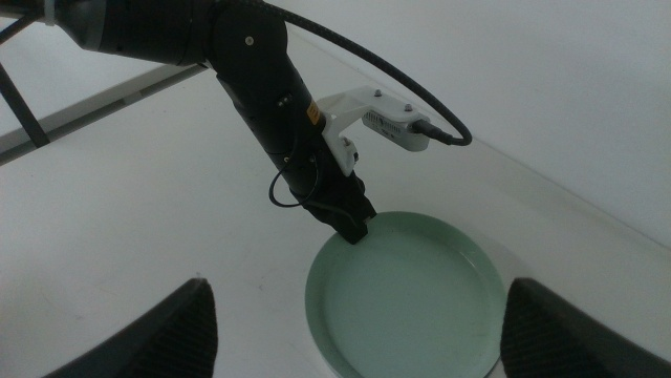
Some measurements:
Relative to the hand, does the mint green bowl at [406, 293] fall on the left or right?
To line up with the mint green bowl at [406, 293], the gripper must shift right.
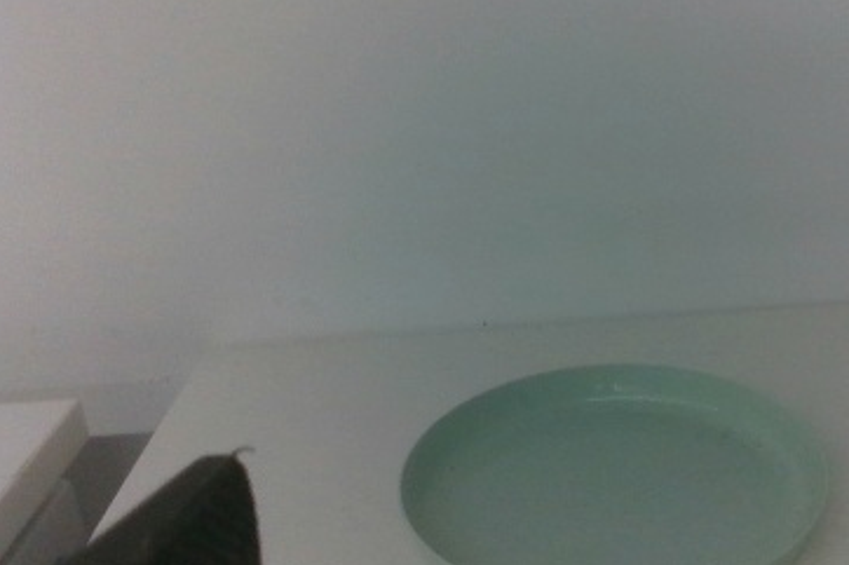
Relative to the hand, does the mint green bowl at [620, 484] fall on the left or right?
To line up with the mint green bowl at [620, 484], the gripper must shift right.
